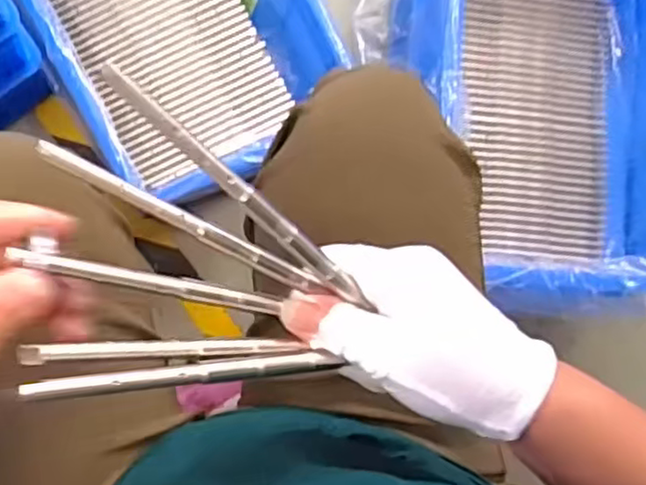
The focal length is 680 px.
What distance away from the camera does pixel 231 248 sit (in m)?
0.298

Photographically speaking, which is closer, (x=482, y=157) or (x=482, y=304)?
(x=482, y=304)

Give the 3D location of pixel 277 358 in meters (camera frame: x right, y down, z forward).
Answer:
(-0.021, 0.052, 0.298)

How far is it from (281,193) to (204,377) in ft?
0.702

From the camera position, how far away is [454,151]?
17.66 inches

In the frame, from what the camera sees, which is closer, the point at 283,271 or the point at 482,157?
the point at 283,271

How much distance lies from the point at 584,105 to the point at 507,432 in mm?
636

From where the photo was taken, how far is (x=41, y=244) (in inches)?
9.95

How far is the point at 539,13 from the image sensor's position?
84.8 cm

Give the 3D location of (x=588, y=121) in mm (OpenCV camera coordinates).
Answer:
(299, -134, 848)

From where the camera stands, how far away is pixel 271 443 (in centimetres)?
36.3

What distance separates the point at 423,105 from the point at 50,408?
0.983ft

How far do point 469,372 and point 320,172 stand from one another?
184mm

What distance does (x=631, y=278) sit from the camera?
2.513ft

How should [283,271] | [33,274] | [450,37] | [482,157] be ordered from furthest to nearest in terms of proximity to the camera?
1. [482,157]
2. [450,37]
3. [283,271]
4. [33,274]

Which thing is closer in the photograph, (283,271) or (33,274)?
(33,274)

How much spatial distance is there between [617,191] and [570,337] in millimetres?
240

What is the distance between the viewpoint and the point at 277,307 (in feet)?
0.997

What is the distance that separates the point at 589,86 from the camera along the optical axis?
33.68 inches

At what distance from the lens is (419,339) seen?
0.996 feet

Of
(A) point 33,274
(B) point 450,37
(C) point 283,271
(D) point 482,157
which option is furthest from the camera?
(D) point 482,157

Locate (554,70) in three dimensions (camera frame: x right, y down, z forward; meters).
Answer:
(0.260, -0.193, 0.850)

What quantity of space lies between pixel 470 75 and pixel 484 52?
0.091ft
